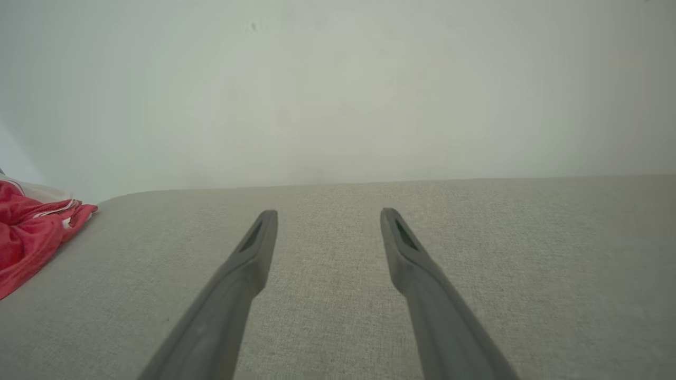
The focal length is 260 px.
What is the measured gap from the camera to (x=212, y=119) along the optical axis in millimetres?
564

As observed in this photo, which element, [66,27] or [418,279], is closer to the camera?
[418,279]

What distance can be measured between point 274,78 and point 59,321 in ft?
1.527

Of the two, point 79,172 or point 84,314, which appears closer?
point 84,314

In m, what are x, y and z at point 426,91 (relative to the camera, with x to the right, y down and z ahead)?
(0.152, -0.207, 0.443)

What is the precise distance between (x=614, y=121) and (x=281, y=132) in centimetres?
58.5

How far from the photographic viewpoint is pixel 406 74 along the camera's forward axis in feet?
1.437

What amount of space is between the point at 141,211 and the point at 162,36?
1.195ft

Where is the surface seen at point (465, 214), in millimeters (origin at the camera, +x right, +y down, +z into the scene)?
(132, 4, 269)

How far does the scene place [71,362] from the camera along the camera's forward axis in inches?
7.31

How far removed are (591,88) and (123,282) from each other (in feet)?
2.232

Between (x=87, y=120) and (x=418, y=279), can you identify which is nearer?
(x=418, y=279)

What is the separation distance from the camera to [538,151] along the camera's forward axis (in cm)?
44.6

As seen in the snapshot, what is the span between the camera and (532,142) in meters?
0.442

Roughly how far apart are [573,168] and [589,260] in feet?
1.160

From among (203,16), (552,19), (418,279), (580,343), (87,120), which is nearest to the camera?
(418,279)

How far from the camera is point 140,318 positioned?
212 mm

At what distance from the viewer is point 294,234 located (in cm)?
28.0

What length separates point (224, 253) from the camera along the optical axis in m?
0.267

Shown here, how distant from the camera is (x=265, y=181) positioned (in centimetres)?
61.0

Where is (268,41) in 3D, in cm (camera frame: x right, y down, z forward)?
(-12.8, -30.7, 46.2)

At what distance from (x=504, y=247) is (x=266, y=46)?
496 millimetres

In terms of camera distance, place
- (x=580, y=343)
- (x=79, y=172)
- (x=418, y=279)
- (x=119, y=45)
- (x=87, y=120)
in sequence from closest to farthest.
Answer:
(x=418, y=279) < (x=580, y=343) < (x=119, y=45) < (x=87, y=120) < (x=79, y=172)
